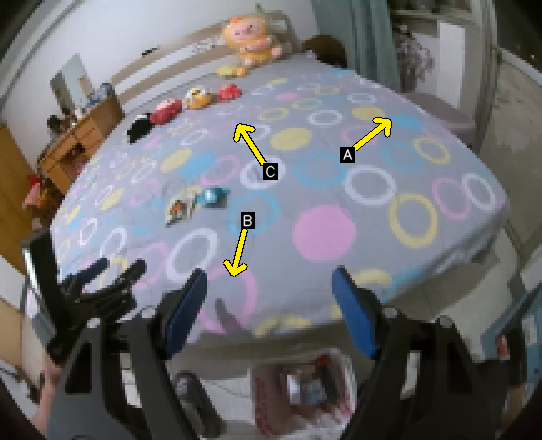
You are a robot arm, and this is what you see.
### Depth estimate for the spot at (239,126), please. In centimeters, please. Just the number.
62.4

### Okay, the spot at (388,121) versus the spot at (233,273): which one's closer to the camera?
spot at (233,273)

